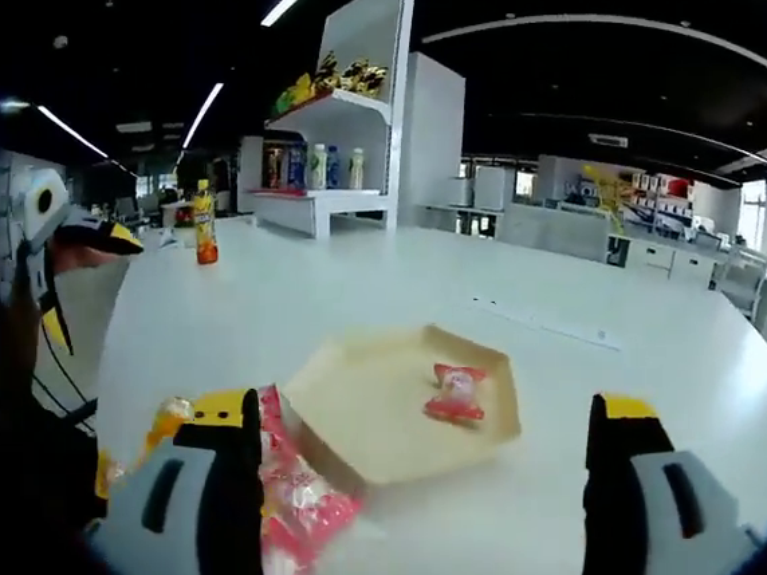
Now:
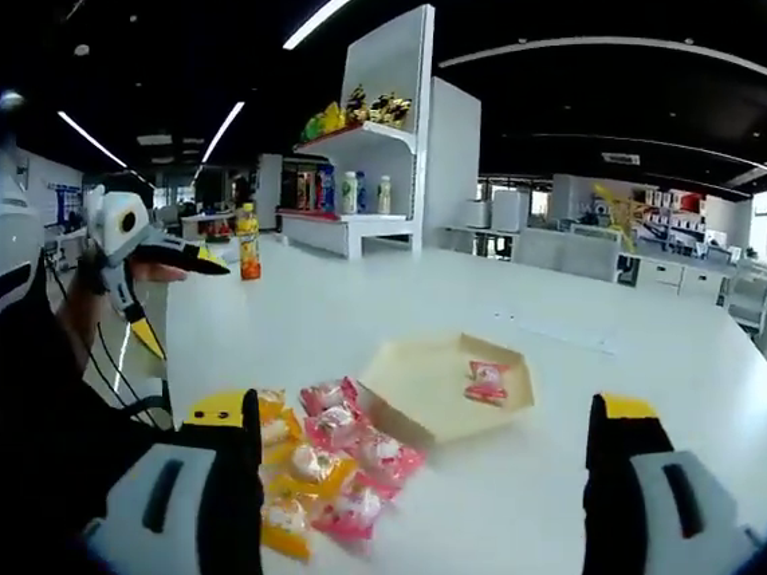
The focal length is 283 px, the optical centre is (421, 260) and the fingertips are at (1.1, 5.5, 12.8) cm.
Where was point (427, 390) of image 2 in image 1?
[374, 406]
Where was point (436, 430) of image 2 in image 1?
[373, 474]
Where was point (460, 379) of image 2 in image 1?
[421, 390]
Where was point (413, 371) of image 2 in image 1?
[360, 380]
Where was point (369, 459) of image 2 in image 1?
[284, 504]
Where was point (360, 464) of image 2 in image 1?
[276, 507]
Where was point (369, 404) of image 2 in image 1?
[295, 424]
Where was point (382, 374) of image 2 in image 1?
[315, 384]
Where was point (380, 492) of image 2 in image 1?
[298, 550]
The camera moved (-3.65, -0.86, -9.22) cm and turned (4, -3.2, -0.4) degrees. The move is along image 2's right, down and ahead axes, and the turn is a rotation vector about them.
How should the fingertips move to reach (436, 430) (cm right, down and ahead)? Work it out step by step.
Match in image 1: (373, 474)
Lens distortion: too large to triangulate
Depth ≈ 22.1 cm
Right of the camera ≈ 1.3 cm
Down from the camera ≈ 15.3 cm
From the fingertips = (right, down, depth) - fingertips = (1.3, 15.3, 22.1) - (1.1, 5.5, 12.8) = (0.2, 9.8, 9.3) cm
If I closed now, would that point be between the fingertips? no
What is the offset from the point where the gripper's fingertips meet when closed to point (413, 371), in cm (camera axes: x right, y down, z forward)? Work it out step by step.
Match in image 1: (360, 380)
Lens distortion: too large to triangulate
Depth ≈ 35.7 cm
Right of the camera ≈ -1.0 cm
Down from the camera ≈ 14.8 cm
From the fingertips = (right, down, depth) - fingertips = (-1.0, 14.8, 35.7) - (1.1, 5.5, 12.8) = (-2.1, 9.3, 22.9) cm
If I closed now, would that point be between the fingertips? no
